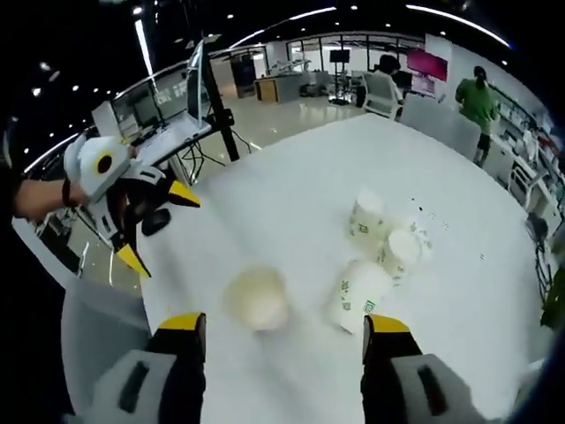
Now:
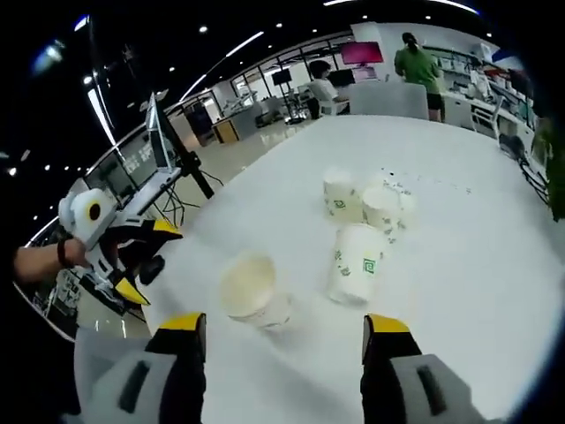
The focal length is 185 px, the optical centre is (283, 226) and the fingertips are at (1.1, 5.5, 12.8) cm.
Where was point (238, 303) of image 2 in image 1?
[239, 310]
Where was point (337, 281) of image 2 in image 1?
[337, 309]
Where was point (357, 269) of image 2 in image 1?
[357, 308]
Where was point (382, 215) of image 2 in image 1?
[399, 264]
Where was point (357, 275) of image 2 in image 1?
[356, 313]
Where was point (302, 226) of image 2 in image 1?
[319, 234]
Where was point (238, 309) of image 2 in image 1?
[238, 315]
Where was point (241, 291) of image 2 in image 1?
[244, 301]
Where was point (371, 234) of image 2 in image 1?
[381, 279]
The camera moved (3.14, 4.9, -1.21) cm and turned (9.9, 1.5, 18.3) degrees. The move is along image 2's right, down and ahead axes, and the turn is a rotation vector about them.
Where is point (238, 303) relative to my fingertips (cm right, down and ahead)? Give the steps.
Match in image 1: (239, 310)
Lens distortion: small
Corrected for the turn = (239, 310) rotated by (-9.9, -1.5, -18.3) degrees = (266, 364)
Shift in y = 364 − 303 = 61 px
Pixels from centre = 364 − 226 = 138 px
Depth = (focal length × move down − pixels from centre × move ahead) ÷ shift = (185 × 4.9 − 138 × (-1.21)) ÷ 61 = (906.5 − (-166.98)) ÷ 61 = 1073.48 ÷ 61 = 17.6 cm
Right of the camera ≈ -4.6 cm
Down from the camera ≈ 7.8 cm
From the fingertips = (right, down, depth) − fingertips = (-4.6, 7.8, 17.6) − (1.1, 5.5, 12.8) = (-5.7, 2.3, 4.8) cm
Would the fingertips close on that exact spot? no
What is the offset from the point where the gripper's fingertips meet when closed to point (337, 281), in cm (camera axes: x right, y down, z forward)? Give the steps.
Match in image 1: (337, 309)
Lens distortion: too large to triangulate
Estimated depth ≈ 19.2 cm
Right of the camera ≈ 5.9 cm
Down from the camera ≈ 6.0 cm
From the fingertips = (right, down, depth) − fingertips = (5.9, 6.0, 19.2) − (1.1, 5.5, 12.8) = (4.8, 0.5, 6.4) cm
Would the fingertips close on that exact spot? no
